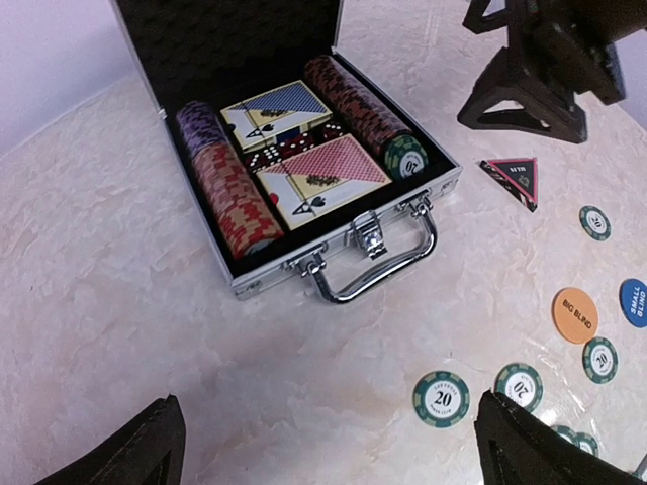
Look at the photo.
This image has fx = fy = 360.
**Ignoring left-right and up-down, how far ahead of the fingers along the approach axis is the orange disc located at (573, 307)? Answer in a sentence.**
Projected onto the approach axis, the distance from the fingertips to the orange disc located at (573, 307) comes to 13.1 centimeters.

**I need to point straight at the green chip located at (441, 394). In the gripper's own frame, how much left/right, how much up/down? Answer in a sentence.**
The alignment correction needed for the green chip located at (441, 394) in the end effector's frame is 7.8 centimeters to the right and 10.2 centimeters down.

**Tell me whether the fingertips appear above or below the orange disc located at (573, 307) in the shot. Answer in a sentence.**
The fingertips appear below the orange disc located at (573, 307) in the shot.

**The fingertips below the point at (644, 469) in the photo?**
No.

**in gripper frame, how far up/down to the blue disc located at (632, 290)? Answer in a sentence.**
The up/down move of the end effector in its own frame that lines it up with the blue disc located at (632, 290) is 6.2 centimeters down.

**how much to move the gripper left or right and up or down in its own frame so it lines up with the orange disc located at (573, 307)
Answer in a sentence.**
The alignment correction needed for the orange disc located at (573, 307) in the gripper's own frame is 20.5 centimeters to the right and 6.8 centimeters down.

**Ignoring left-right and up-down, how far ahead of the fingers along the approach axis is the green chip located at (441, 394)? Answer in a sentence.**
Projected onto the approach axis, the distance from the fingertips to the green chip located at (441, 394) comes to 8.9 centimeters.

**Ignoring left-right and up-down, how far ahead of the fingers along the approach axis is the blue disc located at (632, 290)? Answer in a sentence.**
Projected onto the approach axis, the distance from the fingertips to the blue disc located at (632, 290) comes to 13.8 centimeters.

